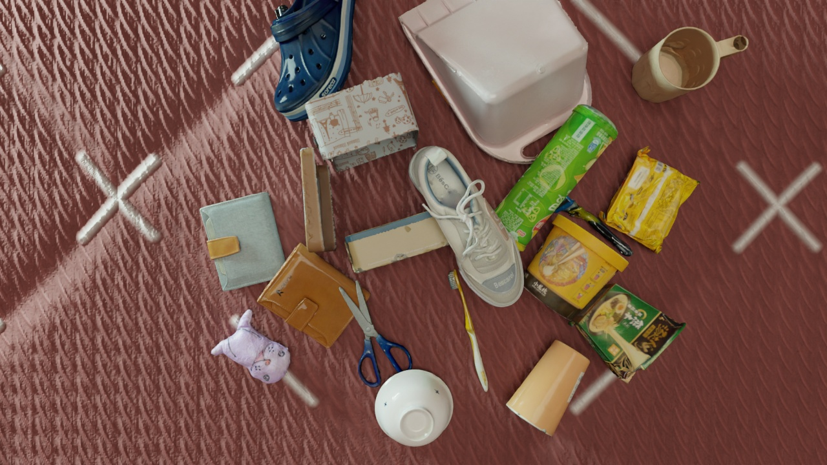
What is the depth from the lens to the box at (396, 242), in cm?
85.3
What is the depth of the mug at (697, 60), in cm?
84.1
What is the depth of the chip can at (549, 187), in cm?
84.1
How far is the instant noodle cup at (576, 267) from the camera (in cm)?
84.6
